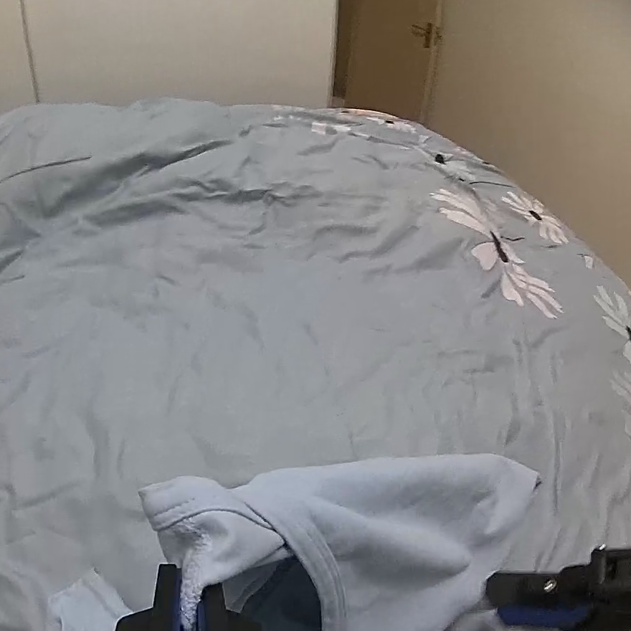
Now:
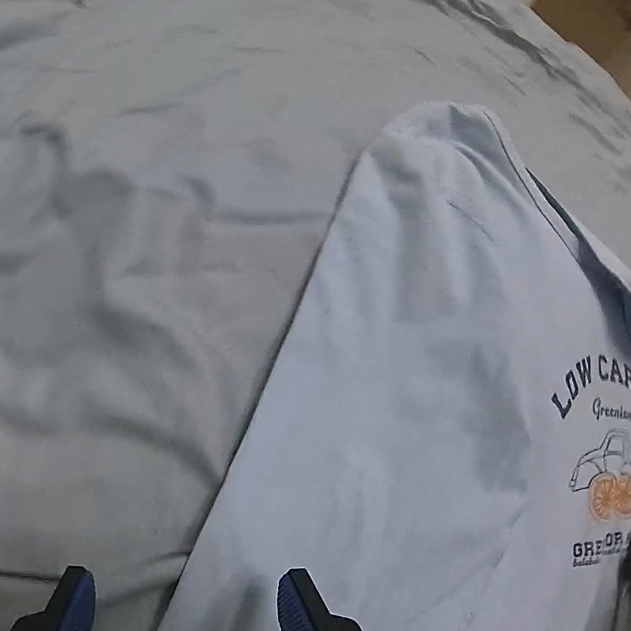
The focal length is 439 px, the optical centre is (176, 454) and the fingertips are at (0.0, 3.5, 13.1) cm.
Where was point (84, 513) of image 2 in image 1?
out of view
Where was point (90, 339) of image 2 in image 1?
out of view
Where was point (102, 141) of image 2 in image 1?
out of view
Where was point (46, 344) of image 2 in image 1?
out of view
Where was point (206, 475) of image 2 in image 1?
out of view
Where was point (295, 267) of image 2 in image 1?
[62, 521]
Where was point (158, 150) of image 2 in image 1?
out of view
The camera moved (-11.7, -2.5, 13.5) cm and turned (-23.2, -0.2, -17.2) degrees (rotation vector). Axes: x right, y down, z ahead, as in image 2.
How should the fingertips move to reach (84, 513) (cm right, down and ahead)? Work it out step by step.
Match in image 1: out of view, so can't triangulate
Depth ≈ 15.0 cm
Right of the camera = (x - centre x) × depth / focal length = (84 - 176) × 15.0 / 439 = -3.1 cm
Down from the camera = (y - centre y) × depth / focal length = (513 - 454) × 15.0 / 439 = 2.0 cm
Offset = (right, down, depth) - fingertips = (-3.1, 2.0, 15.0) - (0.0, 3.5, 13.1) = (-3.1, -1.5, 1.9) cm
Between the fingers? no
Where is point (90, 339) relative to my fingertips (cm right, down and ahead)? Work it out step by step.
Match in image 1: out of view, so can't triangulate
Depth ≈ 15.5 cm
Right of the camera ≈ -3.2 cm
Down from the camera ≈ -4.2 cm
Offset = (right, down, depth) - fingertips = (-3.2, -4.2, 15.5) - (0.0, 3.5, 13.1) = (-3.2, -7.7, 2.4) cm
Between the fingers? no
